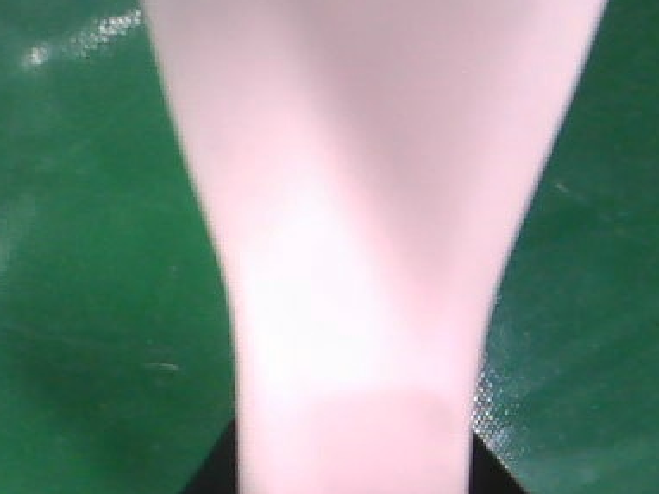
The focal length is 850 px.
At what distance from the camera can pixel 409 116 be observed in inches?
3.57

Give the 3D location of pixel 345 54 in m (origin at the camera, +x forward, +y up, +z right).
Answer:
(0.090, 0.020, 0.002)

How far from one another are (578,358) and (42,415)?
9.9 centimetres

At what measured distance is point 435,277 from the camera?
0.091 metres

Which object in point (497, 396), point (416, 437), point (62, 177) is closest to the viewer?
point (416, 437)

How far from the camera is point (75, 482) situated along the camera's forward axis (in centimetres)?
16.8

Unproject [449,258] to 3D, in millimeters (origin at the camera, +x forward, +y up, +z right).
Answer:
(92, -1, 13)

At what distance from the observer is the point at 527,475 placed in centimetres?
16.9

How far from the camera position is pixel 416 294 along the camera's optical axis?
0.091m

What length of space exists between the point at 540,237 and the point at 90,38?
0.077 m

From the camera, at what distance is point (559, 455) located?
0.167 m

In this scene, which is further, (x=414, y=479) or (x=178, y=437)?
(x=178, y=437)

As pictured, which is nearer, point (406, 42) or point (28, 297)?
point (406, 42)

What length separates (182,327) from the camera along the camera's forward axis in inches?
5.91

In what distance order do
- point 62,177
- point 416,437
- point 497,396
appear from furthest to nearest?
1. point 497,396
2. point 62,177
3. point 416,437

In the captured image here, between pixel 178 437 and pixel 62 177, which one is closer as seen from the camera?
pixel 62 177

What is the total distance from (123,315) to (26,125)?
0.037 metres

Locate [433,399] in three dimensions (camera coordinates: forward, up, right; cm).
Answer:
(9.1, -1.6, 1.1)

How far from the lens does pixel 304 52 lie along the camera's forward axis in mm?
91

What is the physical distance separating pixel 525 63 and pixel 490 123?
0.015 m

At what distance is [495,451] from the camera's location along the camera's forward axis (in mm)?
165

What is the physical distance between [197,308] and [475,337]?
0.220 feet
